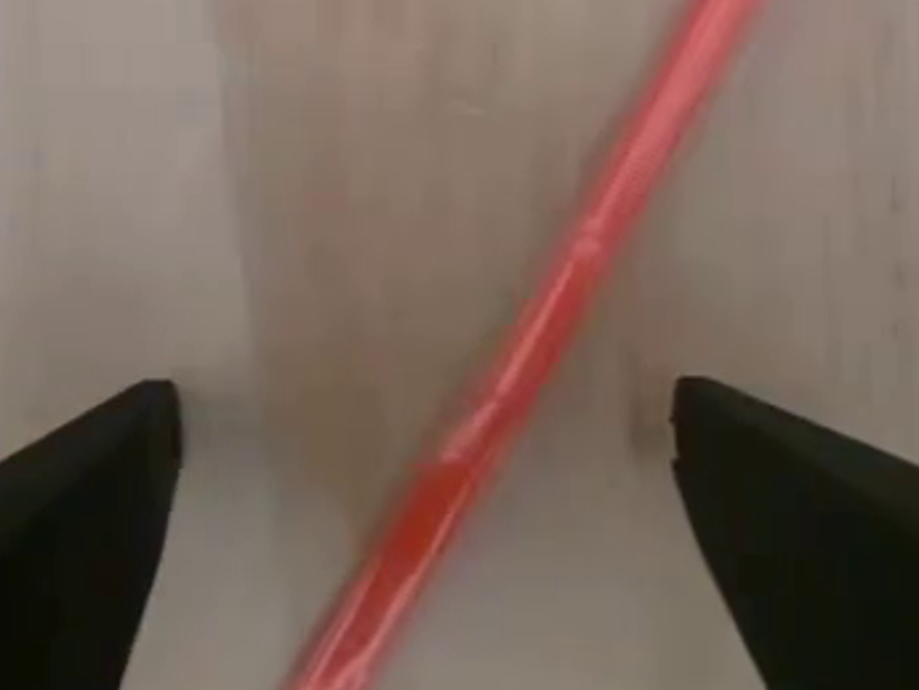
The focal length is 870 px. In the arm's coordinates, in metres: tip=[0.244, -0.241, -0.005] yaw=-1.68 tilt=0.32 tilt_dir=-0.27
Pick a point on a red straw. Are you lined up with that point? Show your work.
Red straw: at (560, 294)
Spot straight below the gripper: (426, 414)
Gap right in the image: about 0.018 m
Gap up in the image: about 0.016 m
Image right, in the arm's axes = (cos(yaw), sin(yaw)) = (cos(-1.68), sin(-1.68)) = (-0.109, -0.994)
Image up, in the arm's axes = (-sin(yaw), cos(yaw)) = (0.994, -0.109)
Move = gap right * image right + gap up * image up = 0.018 * (-0.109, -0.994) + 0.016 * (0.994, -0.109) = (0.014, -0.020) m
New position = tip + move = (0.244, -0.241) + (0.014, -0.020) = (0.258, -0.261) m
Length of the move = sqrt(0.014^2 + (-0.020)^2) = 0.024 m
Lined up (within 0.02 m)? 0.024 >= 0.02, so no
